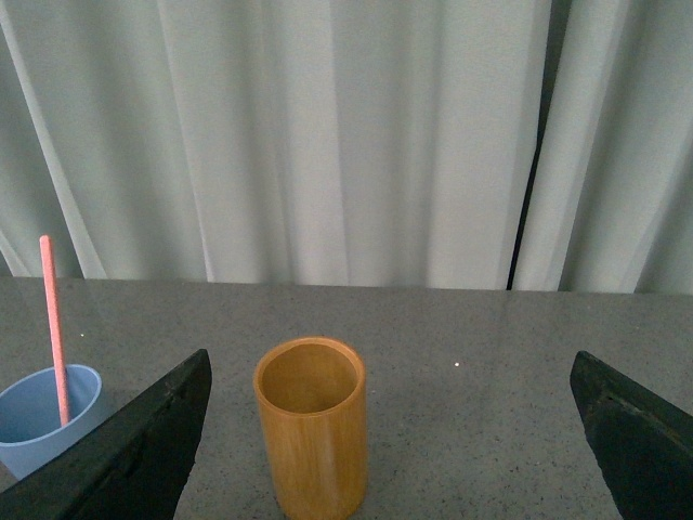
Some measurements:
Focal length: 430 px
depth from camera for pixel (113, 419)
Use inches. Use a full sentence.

In camera coordinates, pixel (113, 419) has a depth of 2.9 inches.

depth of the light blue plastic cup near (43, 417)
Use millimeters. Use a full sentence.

The distance from the camera to the light blue plastic cup near (43, 417) is 364 millimeters.

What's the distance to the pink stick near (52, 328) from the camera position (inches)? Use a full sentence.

From the lens, the pink stick near (52, 328) is about 13.7 inches away.

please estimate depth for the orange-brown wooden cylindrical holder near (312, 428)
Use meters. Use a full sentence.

The orange-brown wooden cylindrical holder near (312, 428) has a depth from the camera of 0.281 meters.

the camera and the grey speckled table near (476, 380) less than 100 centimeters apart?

Yes

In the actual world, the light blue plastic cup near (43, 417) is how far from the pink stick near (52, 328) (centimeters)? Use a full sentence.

The straight-line distance between the light blue plastic cup near (43, 417) and the pink stick near (52, 328) is 8.3 centimeters.

